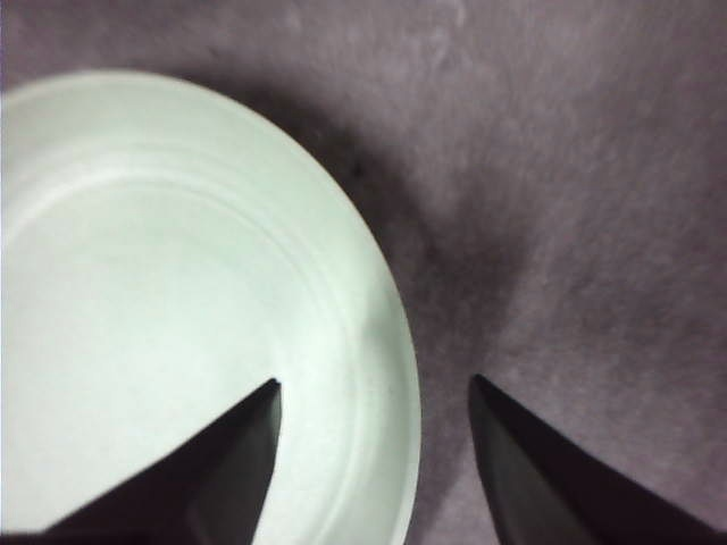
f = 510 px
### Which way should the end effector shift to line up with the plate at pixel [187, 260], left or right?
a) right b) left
b) left

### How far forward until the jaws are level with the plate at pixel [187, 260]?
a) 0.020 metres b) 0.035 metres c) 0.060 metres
c) 0.060 metres

